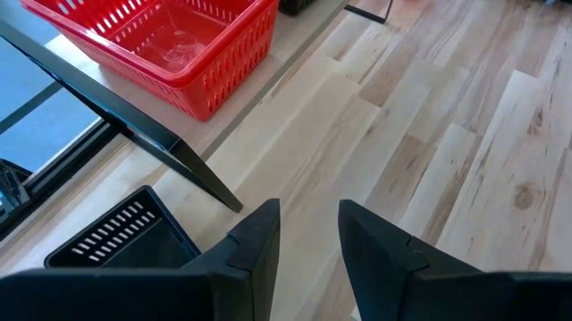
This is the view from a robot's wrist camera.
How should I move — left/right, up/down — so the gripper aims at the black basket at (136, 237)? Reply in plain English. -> The move is 18.2 cm to the left and 13.4 cm down.
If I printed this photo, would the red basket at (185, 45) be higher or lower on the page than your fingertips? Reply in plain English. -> The red basket at (185, 45) is higher in the photo.
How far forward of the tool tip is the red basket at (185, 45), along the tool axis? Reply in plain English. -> 17.5 cm ahead.
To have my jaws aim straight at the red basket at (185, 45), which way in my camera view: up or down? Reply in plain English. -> Up, toward the red basket at (185, 45).
